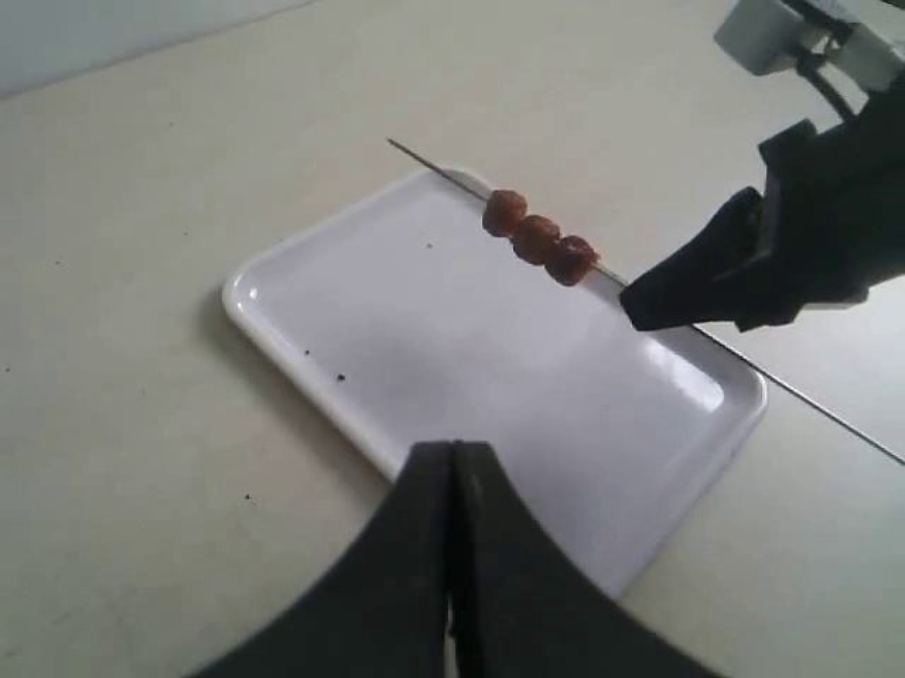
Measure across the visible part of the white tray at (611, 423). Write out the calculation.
True span ≈ 26.7 cm
Edge pixels: (278, 246), (697, 496)
Span in the image = √((697 − 278)² + (496 − 246)²) = 488 px
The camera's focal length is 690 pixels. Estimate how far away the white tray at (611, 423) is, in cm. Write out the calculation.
Depth = focal length × true span ÷ span in the image = 690 × 26.7 ÷ 488 = 37.8 cm
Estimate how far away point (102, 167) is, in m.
0.462
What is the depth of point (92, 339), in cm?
37.0
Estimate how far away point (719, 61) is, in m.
0.634
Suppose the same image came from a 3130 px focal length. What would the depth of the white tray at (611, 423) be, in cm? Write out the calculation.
Depth = focal length × true span ÷ span in the image = 3130 × 26.7 ÷ 488 = 171.3 cm
